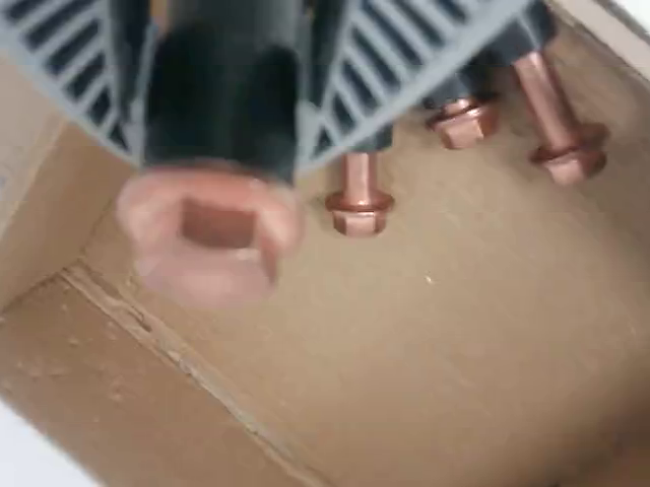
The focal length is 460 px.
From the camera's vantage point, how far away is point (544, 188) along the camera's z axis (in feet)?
0.55

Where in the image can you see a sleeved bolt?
(208,233)

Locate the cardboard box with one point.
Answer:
(406,366)

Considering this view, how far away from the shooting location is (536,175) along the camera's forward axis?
165 mm
